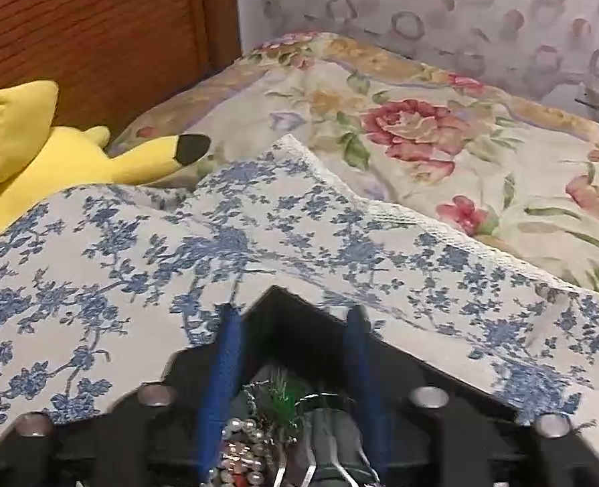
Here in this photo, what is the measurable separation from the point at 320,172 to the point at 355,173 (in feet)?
0.33

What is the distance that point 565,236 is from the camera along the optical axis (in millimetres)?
669

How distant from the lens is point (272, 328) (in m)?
0.20

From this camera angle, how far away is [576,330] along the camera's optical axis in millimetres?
420

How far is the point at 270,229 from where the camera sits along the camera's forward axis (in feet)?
1.85

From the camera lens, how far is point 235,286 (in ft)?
0.88

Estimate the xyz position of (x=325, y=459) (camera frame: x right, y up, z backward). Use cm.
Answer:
(1.2, -9.7, -16.6)

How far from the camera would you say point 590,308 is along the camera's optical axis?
444mm

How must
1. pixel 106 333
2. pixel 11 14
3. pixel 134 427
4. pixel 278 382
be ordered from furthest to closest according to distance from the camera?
pixel 11 14 → pixel 106 333 → pixel 278 382 → pixel 134 427

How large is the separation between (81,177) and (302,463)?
0.51m

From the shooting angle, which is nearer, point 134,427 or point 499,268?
point 134,427

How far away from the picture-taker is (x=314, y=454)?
169 millimetres

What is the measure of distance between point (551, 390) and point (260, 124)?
799mm

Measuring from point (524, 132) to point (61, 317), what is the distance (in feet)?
3.46

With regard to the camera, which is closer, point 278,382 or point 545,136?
point 278,382

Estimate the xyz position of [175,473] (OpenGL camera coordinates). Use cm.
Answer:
(-2.2, -4.2, -6.4)

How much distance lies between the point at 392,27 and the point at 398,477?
78.83 inches

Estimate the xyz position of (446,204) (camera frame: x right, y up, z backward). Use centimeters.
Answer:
(27.5, 7.0, -73.4)

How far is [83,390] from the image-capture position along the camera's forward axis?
8.35 inches

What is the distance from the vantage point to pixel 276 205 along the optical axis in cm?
61.5

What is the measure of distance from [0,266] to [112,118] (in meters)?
0.74

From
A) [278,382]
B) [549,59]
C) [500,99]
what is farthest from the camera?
[549,59]

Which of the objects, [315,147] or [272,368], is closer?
[272,368]
